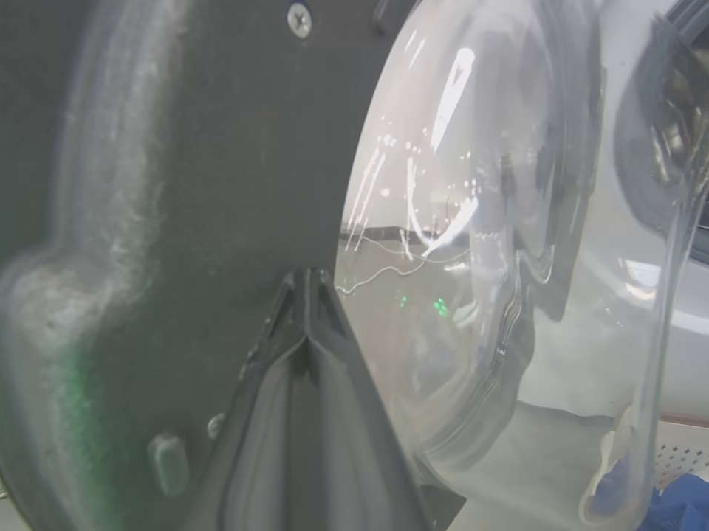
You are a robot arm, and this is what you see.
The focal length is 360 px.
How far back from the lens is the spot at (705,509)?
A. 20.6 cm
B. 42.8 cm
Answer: B
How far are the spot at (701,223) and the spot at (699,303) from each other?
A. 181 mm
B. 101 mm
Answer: B
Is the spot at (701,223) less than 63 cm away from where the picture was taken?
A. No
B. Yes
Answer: B
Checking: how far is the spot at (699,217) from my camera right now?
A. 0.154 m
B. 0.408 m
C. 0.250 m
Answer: B
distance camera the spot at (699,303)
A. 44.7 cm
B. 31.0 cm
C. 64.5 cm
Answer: A
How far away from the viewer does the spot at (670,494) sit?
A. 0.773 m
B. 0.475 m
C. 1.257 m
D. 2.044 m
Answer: B
